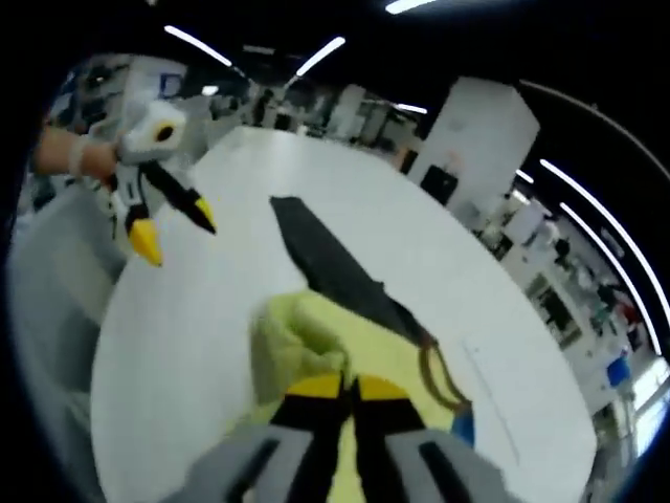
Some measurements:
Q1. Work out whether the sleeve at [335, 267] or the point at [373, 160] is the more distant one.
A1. the point at [373, 160]

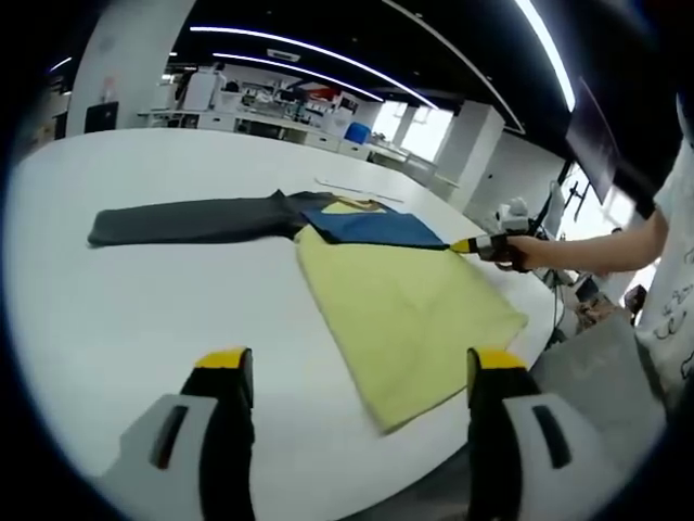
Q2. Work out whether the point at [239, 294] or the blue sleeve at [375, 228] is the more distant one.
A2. the blue sleeve at [375, 228]

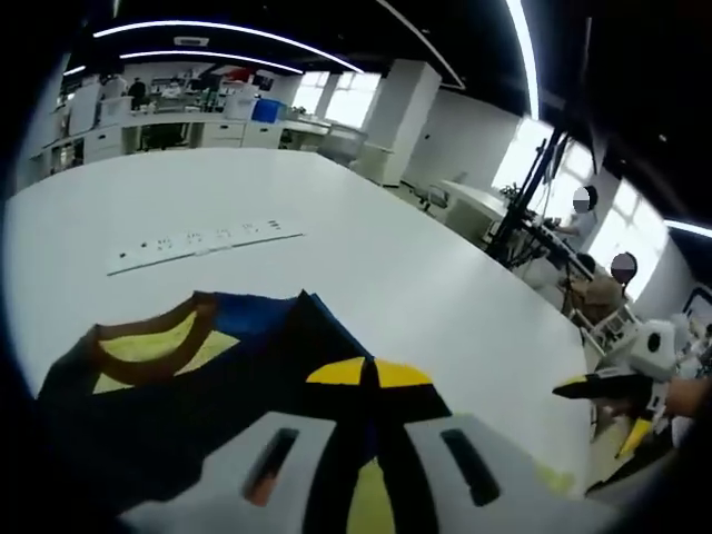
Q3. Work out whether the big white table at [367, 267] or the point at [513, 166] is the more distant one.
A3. the point at [513, 166]

